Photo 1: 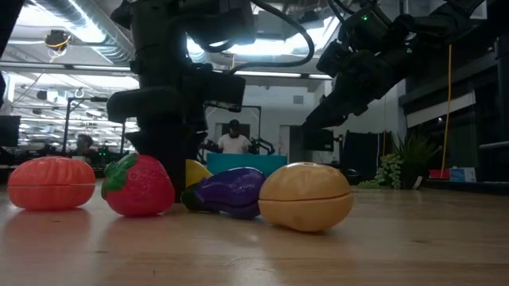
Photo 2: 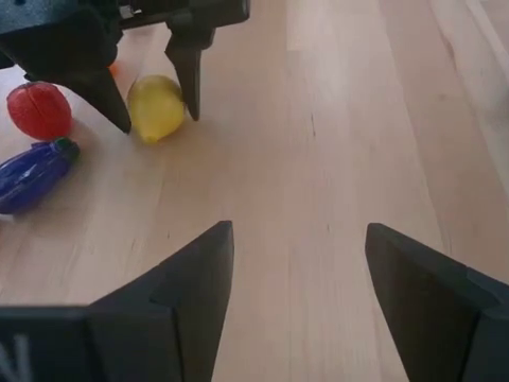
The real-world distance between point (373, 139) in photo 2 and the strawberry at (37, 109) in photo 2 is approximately 0.263 metres.
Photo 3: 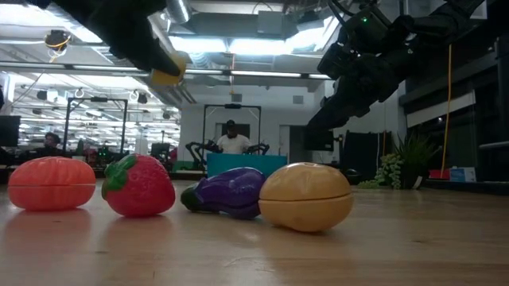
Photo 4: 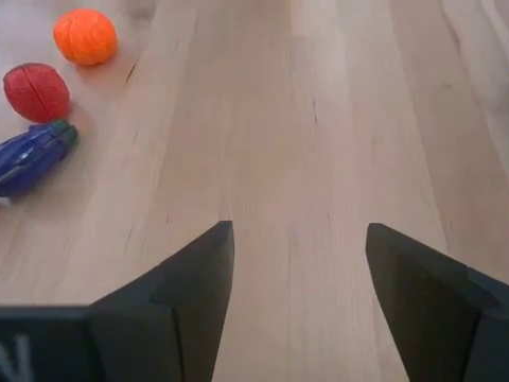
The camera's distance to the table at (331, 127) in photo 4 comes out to 0.259 metres.
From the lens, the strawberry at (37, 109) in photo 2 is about 0.276 metres away.
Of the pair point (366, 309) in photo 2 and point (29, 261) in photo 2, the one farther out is point (29, 261) in photo 2.
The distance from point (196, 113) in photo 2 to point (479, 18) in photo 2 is 0.282 metres.
